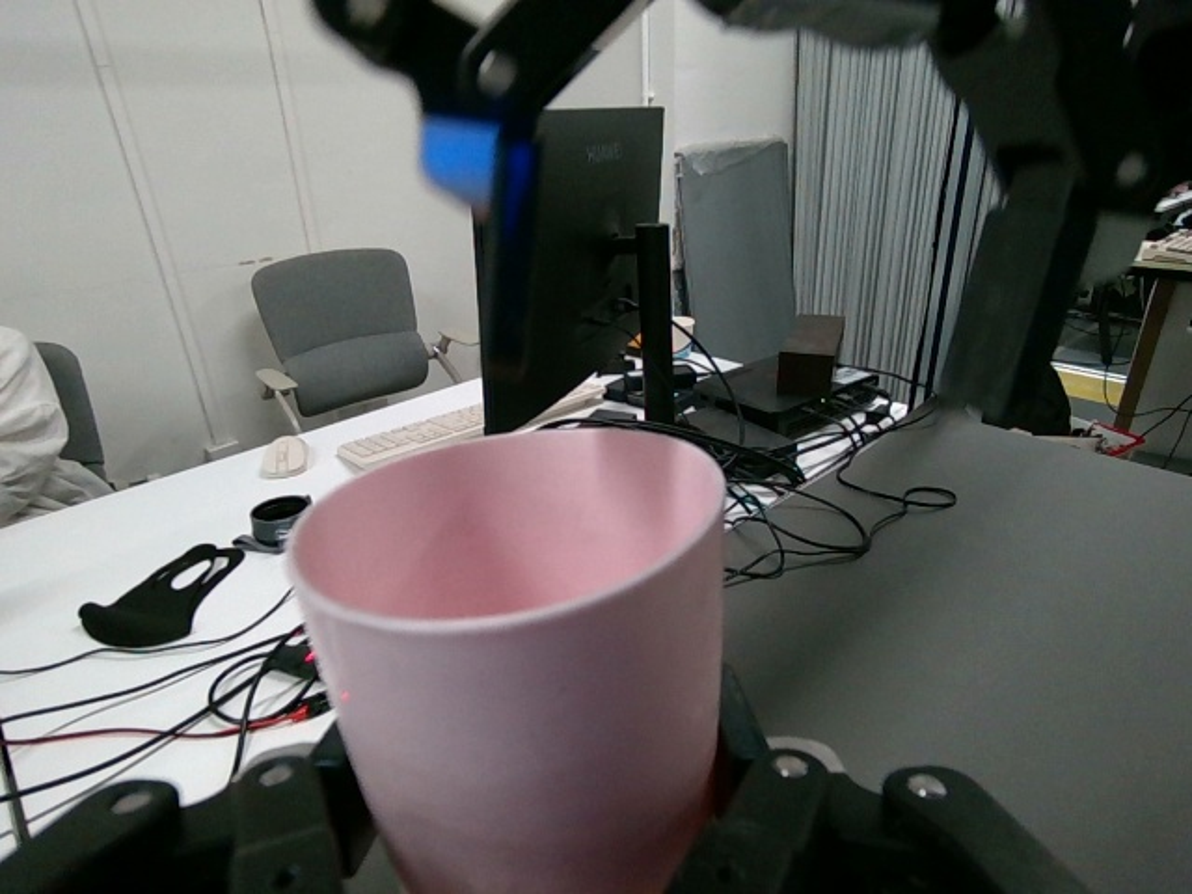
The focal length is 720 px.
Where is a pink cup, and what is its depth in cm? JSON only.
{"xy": [511, 595], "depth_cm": 15.1}
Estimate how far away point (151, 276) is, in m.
1.908
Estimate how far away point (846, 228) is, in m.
2.366
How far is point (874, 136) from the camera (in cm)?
219.5
